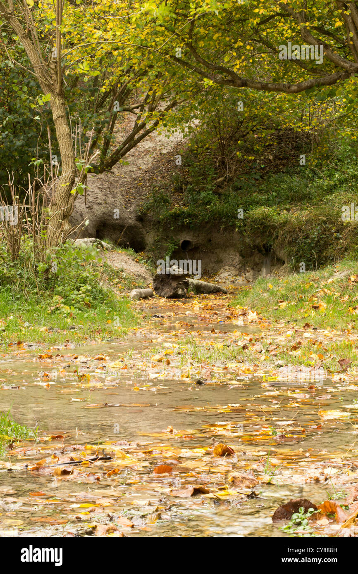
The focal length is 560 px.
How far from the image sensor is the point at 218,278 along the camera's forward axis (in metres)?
20.4

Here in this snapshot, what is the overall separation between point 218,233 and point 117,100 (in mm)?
6353

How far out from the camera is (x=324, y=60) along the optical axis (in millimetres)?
14102

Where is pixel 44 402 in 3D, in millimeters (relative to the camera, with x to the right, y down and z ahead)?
(-1050, 899, 4387)

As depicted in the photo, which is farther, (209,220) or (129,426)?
(209,220)

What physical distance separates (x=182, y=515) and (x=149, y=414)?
5.90ft

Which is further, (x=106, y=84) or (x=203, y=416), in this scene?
(x=106, y=84)

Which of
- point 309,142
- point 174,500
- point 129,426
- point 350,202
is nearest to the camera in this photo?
point 174,500

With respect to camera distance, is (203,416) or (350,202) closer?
(203,416)

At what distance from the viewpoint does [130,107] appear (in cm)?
2156

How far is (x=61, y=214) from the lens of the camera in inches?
428

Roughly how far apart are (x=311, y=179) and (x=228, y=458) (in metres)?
18.7

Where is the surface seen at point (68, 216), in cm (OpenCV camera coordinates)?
(-217, -140, 1110)

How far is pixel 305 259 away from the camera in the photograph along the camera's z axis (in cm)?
1605

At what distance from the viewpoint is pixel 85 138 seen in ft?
59.0

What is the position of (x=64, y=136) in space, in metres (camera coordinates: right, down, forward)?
(-2.31, -3.04, 11.38)

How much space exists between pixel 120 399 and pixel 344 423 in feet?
5.89

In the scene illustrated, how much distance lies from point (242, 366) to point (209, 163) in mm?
17975

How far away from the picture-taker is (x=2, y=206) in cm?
1029

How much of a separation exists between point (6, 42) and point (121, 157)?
28.2 ft

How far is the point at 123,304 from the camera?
36.4ft

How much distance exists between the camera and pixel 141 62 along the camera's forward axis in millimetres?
15805
